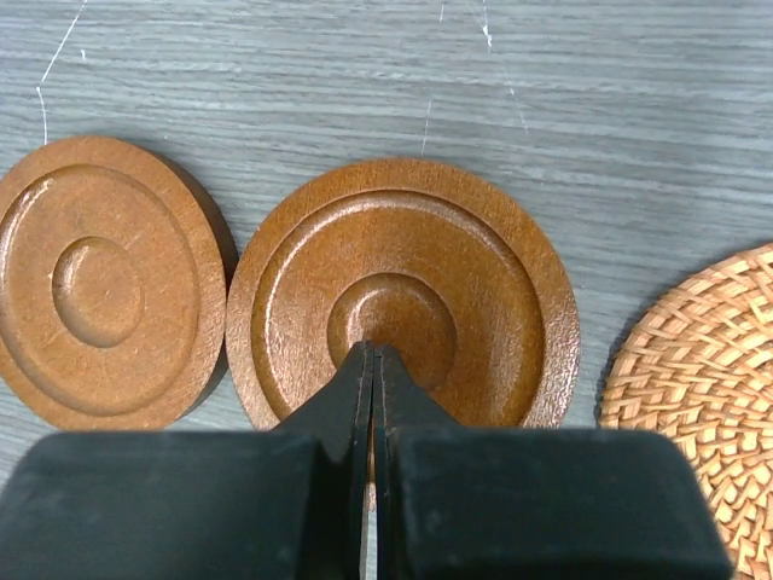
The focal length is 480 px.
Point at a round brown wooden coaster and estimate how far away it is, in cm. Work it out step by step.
Location: (408, 254)
Edge pixels: (229, 294), (570, 291)
Apparent size = sqrt((570 - 229)^2 + (294 - 291)^2) = 341 px
True size ≈ 10.4 cm
Depth = focal length * true size / apparent size = 480 * 10.4 / 341 = 14.6 cm
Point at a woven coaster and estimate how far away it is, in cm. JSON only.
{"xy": [691, 380], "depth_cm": 13.2}
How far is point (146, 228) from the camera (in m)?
0.162
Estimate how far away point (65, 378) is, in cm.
17.7
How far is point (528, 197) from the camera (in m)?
0.142
